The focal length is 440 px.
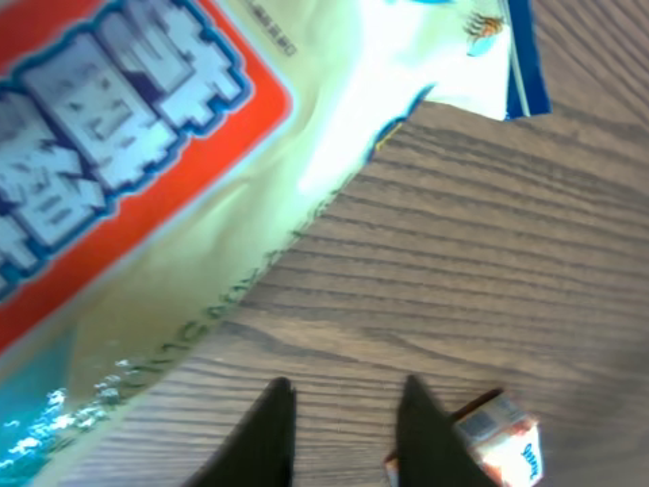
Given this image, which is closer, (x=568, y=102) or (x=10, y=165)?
(x=10, y=165)

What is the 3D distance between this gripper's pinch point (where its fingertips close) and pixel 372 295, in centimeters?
7.2

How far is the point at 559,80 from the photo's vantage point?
0.16 metres

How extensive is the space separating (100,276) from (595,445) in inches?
14.52

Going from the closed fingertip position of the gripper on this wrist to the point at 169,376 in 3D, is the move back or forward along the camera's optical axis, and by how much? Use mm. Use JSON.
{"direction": "forward", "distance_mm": 48}

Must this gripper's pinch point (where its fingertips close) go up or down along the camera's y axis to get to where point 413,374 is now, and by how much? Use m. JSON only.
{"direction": "down", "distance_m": 0.024}

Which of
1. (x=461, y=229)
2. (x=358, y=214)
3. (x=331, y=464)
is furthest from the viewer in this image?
(x=331, y=464)

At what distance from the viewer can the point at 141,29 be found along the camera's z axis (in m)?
0.07

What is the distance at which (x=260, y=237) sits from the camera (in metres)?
0.08

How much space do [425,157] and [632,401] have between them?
0.947 ft

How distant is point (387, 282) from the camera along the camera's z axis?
0.539 ft

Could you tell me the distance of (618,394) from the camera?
11.63 inches

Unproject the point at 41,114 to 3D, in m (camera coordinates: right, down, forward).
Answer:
(-0.044, -0.020, 0.069)

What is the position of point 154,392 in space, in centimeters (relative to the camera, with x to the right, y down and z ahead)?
(-5.5, 4.8, 14.4)

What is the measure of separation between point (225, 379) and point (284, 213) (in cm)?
9.2

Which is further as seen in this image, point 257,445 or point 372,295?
point 372,295

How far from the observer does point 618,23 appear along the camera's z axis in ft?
0.52

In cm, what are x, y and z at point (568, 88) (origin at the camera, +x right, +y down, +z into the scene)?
(9.2, -5.8, 16.1)

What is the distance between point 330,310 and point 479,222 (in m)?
0.07

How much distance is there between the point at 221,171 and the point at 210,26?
23 millimetres

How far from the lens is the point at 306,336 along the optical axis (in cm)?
16.0

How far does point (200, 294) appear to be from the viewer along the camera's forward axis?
83 mm

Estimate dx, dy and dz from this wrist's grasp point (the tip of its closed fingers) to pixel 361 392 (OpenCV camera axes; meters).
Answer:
(0.014, 0.029, 0.089)

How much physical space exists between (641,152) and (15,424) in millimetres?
243

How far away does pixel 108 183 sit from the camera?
7.2 centimetres

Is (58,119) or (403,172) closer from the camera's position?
(58,119)

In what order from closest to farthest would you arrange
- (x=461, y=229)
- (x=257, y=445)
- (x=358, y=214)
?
(x=257, y=445) < (x=358, y=214) < (x=461, y=229)
